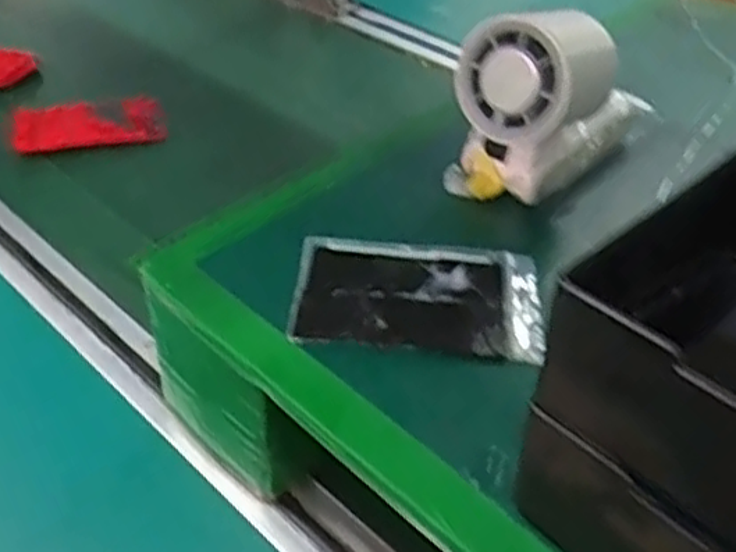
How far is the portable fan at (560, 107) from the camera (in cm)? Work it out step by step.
Edges: (459, 107), (652, 107)
True size ≈ 10.3 cm
Size in pixels = 652 - 459 = 193 px
Focal length ≈ 850 px
Distance from the camera = focal length × true size / size in pixels = 850 × 10.3 / 193 = 45.4 cm
